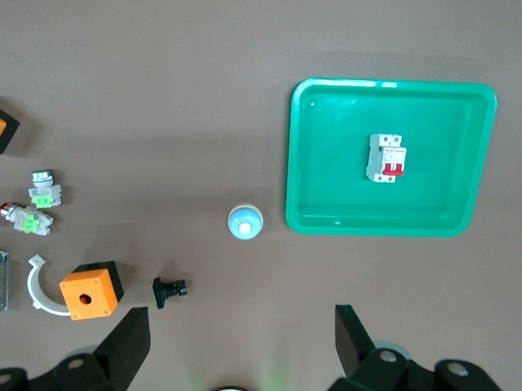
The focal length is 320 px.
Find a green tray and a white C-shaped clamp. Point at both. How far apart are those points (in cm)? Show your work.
Green tray: pixel (443, 120), depth ≈ 54.1 cm
White C-shaped clamp: pixel (42, 301), depth ≈ 61.1 cm
Gap across the image ≈ 81.5 cm
Depth gap = 61.1 − 54.1 = 7.0 cm
Straight-line distance = √(gap across the image² + depth gap²) = √(81.5² + 7.0²) = 81.8 cm
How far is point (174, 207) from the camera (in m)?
0.58
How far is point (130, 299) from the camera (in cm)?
63.1
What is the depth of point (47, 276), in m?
0.61
